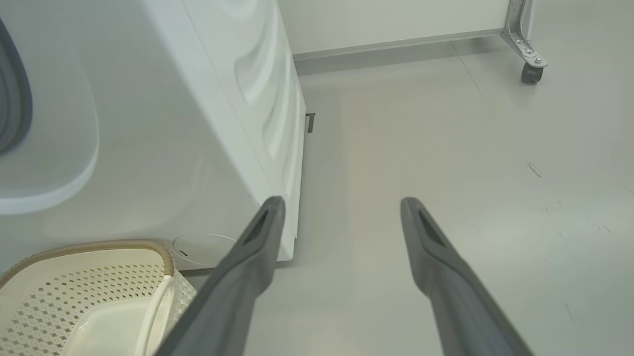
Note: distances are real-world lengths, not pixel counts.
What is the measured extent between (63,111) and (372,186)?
0.474m

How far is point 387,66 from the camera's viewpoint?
0.898 metres

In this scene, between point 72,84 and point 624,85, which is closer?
point 72,84

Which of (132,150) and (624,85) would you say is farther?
(624,85)

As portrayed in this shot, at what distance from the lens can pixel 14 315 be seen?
40.5cm

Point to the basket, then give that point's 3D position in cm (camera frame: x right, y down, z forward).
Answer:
(84,250), at (-33.1, 10.3, 41.6)

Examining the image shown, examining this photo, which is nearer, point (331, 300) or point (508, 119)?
point (331, 300)

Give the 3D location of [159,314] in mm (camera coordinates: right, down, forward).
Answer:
(-183, 158, 333)

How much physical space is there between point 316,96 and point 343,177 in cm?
33.5

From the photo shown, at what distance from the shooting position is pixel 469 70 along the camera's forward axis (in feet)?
2.630

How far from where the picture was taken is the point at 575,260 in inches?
16.32

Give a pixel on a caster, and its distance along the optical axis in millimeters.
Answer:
(532, 73), 697 millimeters

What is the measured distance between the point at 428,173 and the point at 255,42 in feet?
1.285

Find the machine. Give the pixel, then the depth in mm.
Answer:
[186,113], 267 mm

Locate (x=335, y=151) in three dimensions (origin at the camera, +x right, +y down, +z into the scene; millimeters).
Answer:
(40, -62, 690)

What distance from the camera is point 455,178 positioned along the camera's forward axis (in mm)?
570

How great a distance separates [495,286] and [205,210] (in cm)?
42.5

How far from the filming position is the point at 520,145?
0.592 m

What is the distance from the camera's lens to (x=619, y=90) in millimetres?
645

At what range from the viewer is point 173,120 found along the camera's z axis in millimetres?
273
